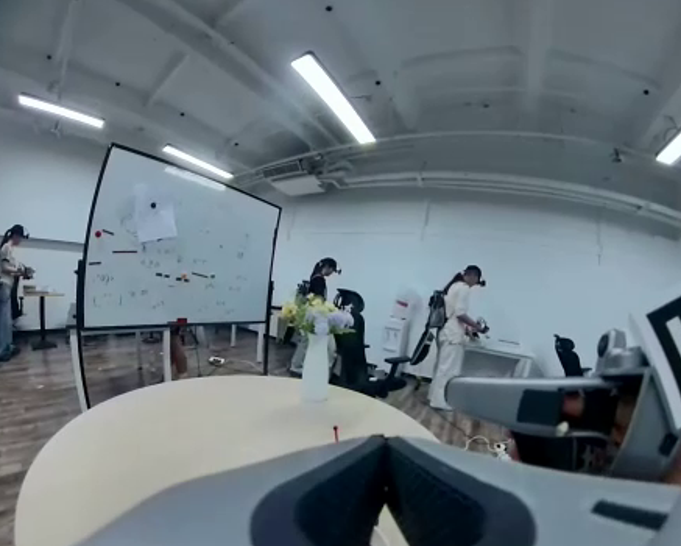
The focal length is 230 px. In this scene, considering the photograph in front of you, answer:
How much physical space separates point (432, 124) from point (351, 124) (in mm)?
1364

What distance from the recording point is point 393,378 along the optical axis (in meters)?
1.616

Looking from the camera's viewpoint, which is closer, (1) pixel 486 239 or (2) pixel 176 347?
(2) pixel 176 347

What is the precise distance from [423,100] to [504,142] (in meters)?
1.229

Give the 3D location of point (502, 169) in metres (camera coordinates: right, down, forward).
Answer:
(2.098, -1.510, 2.676)

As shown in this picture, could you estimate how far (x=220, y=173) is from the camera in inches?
149.03

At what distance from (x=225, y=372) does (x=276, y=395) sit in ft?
7.048

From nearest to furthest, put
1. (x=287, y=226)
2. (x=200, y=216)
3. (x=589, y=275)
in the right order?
1. (x=200, y=216)
2. (x=589, y=275)
3. (x=287, y=226)

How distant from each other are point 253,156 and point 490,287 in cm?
441.2

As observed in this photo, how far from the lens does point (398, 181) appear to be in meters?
3.093

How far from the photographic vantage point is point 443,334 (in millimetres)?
2214

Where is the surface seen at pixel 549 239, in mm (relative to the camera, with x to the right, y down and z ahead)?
(2654, -565, 2364)

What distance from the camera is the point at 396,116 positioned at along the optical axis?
2.896 metres

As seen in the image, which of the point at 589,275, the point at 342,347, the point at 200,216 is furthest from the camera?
the point at 589,275

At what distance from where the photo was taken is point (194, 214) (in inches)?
51.99

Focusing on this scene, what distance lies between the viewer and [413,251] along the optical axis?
3280mm

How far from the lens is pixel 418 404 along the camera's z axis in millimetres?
2130

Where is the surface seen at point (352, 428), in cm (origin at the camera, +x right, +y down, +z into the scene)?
(2.2, 43.6, 57.6)

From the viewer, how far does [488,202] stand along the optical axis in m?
2.869

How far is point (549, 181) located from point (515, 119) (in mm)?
952

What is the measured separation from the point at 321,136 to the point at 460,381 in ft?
13.095

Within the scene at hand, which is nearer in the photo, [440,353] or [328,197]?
[440,353]

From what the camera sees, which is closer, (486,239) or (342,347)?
(342,347)
